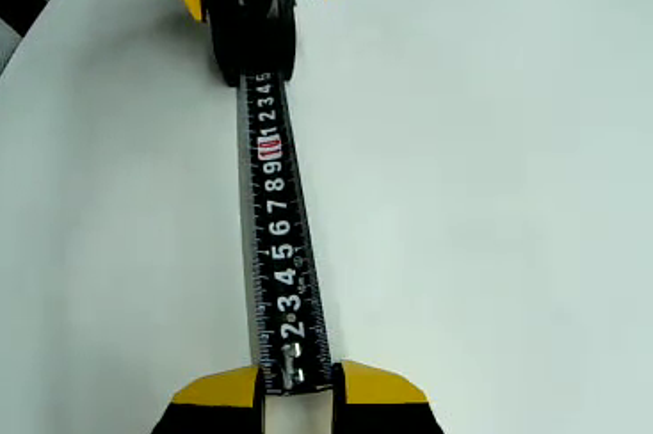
Question: i wonder if the tape measure is wider than 1 cm
Reply YES or NO.
Answer: YES

Question: what depth is the tape measure at
Tell me briefly.
Answer: The camera is separated from the tape measure by 13.2 cm.

